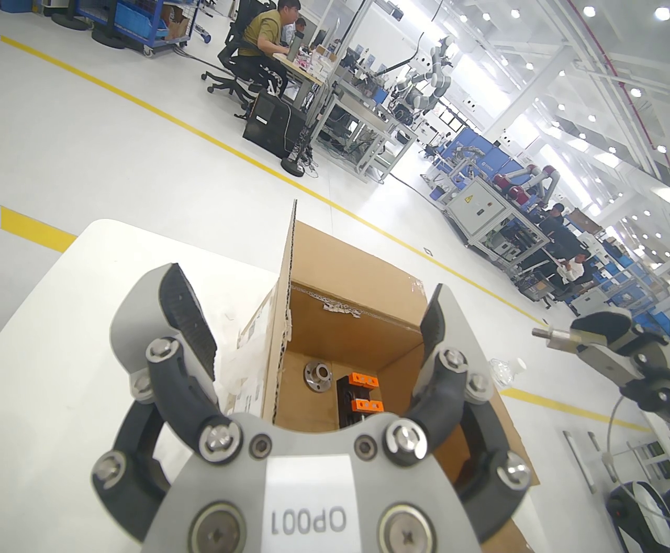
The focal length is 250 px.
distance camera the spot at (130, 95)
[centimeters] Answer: around 182 cm
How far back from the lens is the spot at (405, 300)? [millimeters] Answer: around 443 mm
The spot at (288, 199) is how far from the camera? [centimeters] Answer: around 211 cm
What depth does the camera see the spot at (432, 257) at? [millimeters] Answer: around 3093 mm
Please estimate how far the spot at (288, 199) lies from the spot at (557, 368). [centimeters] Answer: around 390 cm
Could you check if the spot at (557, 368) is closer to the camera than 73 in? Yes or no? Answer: no
